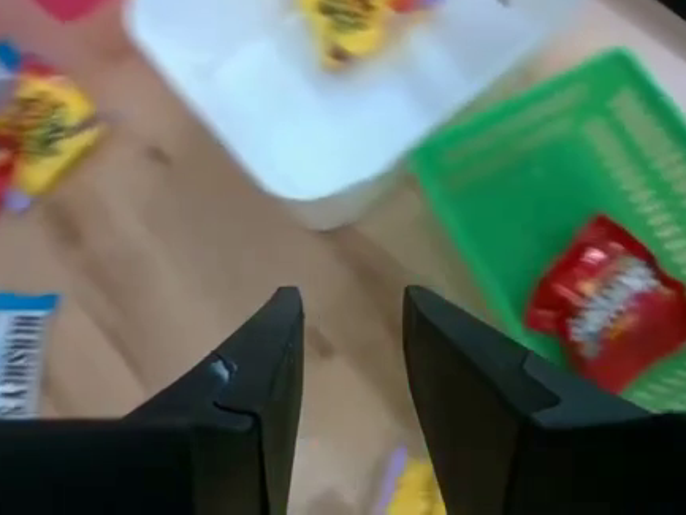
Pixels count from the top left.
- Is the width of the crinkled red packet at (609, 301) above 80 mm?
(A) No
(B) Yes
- A
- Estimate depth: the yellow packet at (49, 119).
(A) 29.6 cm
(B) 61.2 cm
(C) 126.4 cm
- A
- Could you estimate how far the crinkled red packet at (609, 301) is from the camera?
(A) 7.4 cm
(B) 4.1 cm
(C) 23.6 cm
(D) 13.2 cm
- C
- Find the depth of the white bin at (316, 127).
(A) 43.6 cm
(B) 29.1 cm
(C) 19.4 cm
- B
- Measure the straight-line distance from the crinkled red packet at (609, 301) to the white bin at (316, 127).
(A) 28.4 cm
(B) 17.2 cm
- B
